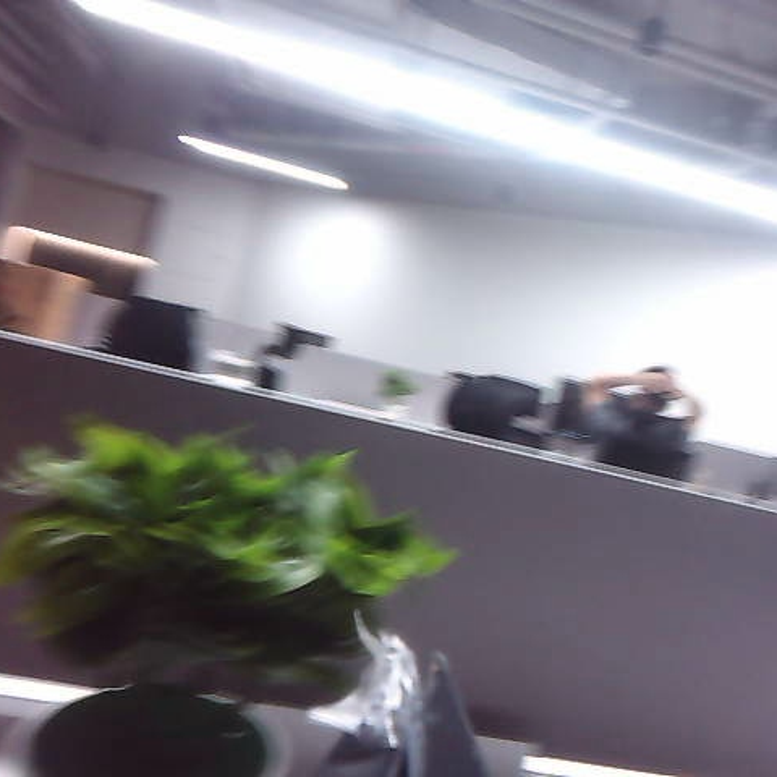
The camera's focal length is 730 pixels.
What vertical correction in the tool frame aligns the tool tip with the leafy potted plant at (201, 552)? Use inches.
You'd move 7.0 in down.
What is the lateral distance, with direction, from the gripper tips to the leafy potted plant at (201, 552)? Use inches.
It comes to 5.5 in left.
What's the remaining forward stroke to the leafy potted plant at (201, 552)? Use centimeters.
22.5 cm in the pointing direction.
